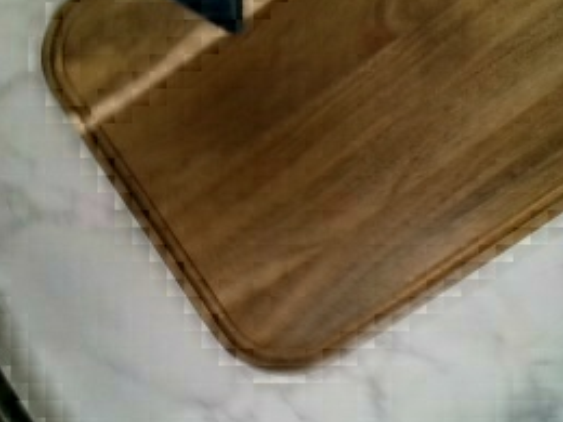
Estimate how far from the lens the point at (451, 360) is. I need it in cm. Digits only. Answer: 43.3
So how far away from us is the tray at (367, 165) in this picture? I need it in cm. Digits only. Answer: 43.4
Has the point at (191, 286) got more than 30 centimeters of space between it and the camera? Answer: yes
